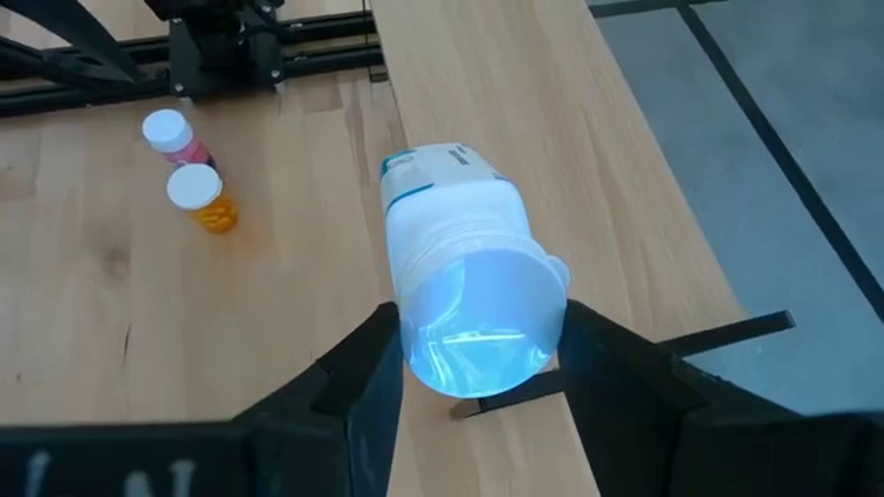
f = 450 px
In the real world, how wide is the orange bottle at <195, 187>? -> 4.1 centimeters
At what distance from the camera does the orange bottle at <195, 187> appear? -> 40.3 centimeters
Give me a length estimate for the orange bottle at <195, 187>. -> 7.5 centimeters
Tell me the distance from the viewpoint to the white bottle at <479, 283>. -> 8.6 centimeters
